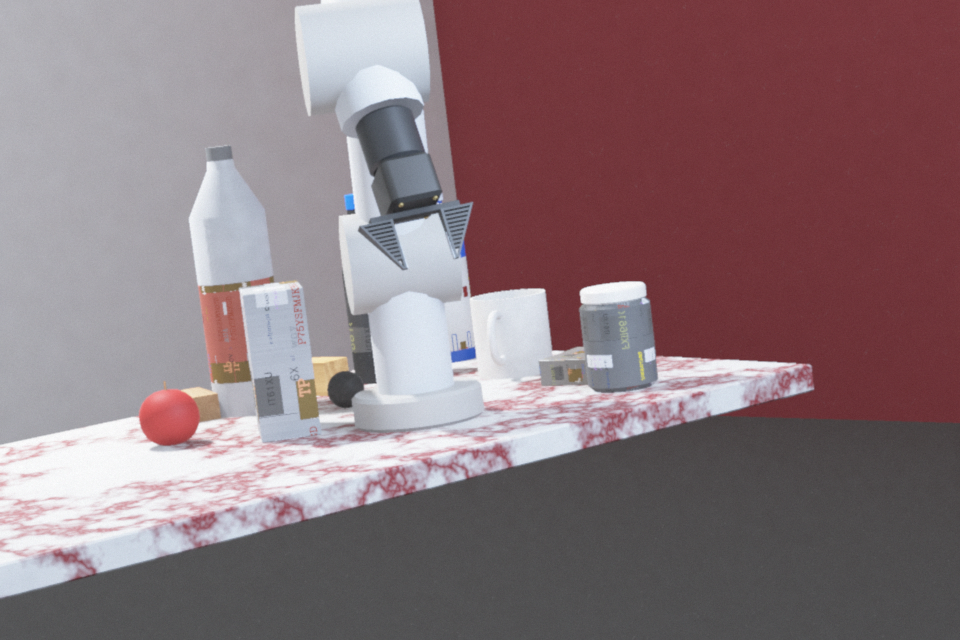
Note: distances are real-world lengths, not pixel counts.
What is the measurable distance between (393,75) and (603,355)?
17.92 inches

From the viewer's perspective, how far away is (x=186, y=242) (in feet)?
20.623

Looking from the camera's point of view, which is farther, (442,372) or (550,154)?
(550,154)

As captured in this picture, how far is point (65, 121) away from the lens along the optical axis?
5983 millimetres

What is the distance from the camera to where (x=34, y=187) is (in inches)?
232.59

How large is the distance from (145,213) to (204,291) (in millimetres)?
3745

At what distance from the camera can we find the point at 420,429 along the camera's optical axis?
2254 mm

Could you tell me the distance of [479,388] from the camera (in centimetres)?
229.9

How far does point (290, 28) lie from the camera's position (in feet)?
21.592

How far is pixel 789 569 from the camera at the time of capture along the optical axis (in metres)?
4.529

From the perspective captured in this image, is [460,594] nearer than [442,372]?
No

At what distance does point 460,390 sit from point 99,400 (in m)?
3.934

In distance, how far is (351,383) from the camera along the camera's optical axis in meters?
2.450

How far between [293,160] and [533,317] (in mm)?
4113

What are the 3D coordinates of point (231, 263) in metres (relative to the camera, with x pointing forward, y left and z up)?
(2.479, 0.285, 0.065)

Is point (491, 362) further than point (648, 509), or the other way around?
point (648, 509)

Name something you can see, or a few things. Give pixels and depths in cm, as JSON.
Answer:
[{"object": "jar", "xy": [618, 337], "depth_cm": 233.4}, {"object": "bottle", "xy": [228, 269], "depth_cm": 248.0}]

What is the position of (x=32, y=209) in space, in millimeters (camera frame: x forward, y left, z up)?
(5903, 1220, 301)
